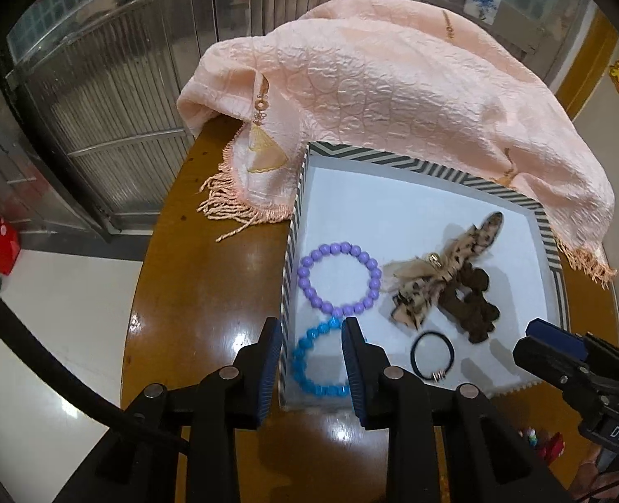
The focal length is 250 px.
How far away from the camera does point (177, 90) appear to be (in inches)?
18.98

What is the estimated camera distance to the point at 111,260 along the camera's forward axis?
1023 mm

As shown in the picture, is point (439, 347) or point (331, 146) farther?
point (331, 146)

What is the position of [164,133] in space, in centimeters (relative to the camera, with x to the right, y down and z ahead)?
(-43.1, -35.4, 60.7)

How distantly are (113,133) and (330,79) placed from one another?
781 millimetres

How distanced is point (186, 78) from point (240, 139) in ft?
1.38

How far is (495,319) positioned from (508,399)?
9.8 cm

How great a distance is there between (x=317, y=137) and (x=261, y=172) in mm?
88

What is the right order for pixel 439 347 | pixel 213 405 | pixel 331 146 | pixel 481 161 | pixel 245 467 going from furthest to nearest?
pixel 481 161
pixel 331 146
pixel 439 347
pixel 245 467
pixel 213 405

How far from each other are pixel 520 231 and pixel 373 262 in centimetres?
23.7

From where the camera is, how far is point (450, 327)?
7.82 inches

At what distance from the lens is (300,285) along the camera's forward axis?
0.662 ft

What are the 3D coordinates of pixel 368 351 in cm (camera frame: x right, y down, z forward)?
(2.3, 3.8, 9.1)

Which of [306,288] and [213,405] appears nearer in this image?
[213,405]

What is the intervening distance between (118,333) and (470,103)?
137.1 centimetres

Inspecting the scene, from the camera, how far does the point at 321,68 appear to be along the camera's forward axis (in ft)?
0.65

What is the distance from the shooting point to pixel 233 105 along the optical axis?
0.678 ft

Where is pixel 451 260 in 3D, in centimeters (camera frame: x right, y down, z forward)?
(13.1, 0.8, 20.7)

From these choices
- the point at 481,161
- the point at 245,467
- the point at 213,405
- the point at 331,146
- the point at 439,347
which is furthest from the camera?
the point at 481,161

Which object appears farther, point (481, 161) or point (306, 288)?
point (481, 161)

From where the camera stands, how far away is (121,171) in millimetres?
736

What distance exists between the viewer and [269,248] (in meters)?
0.23

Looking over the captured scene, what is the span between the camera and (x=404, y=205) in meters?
0.25
